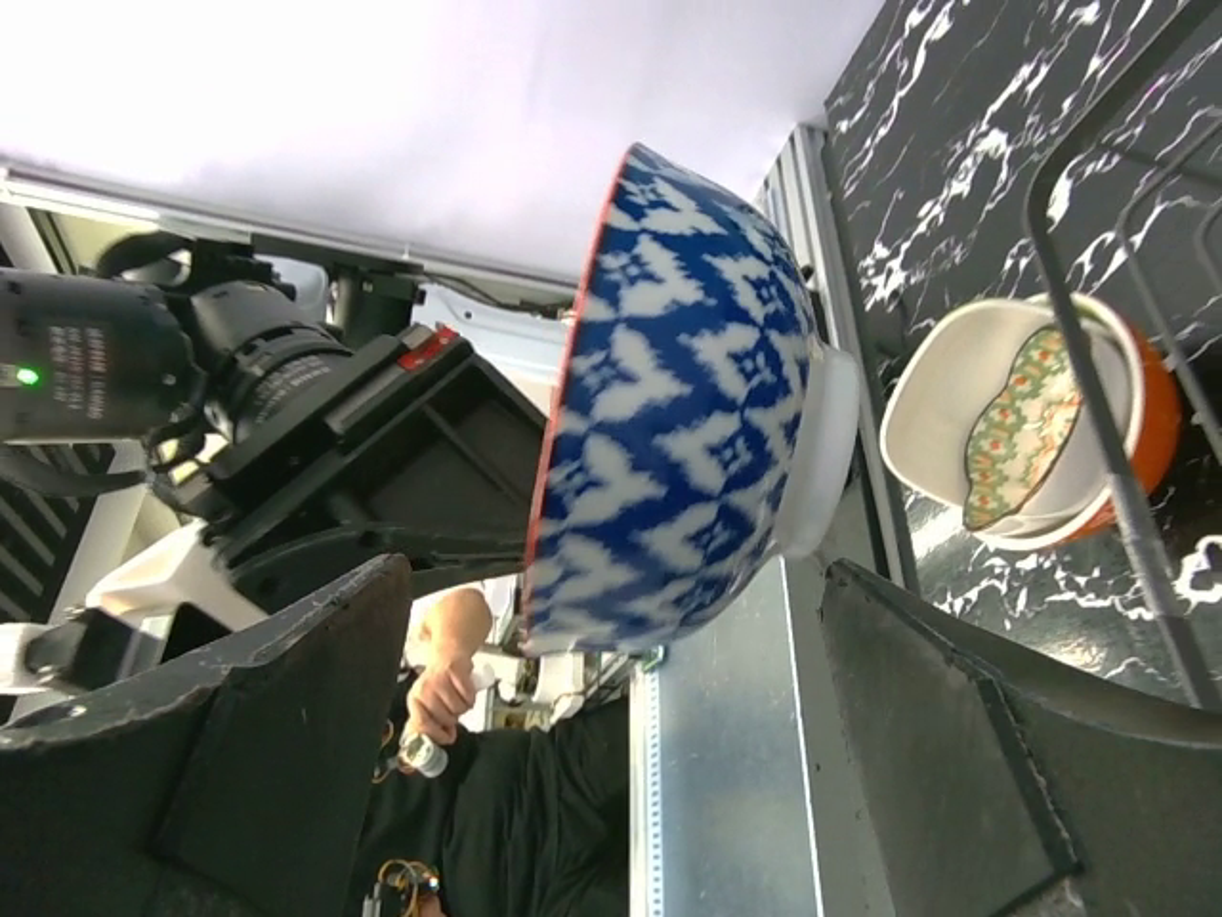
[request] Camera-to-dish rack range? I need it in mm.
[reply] Around 215 mm.
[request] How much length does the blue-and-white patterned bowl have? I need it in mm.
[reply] Around 91 mm.
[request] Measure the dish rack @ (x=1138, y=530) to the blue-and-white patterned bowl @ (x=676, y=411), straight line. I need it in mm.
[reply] Around 171 mm.
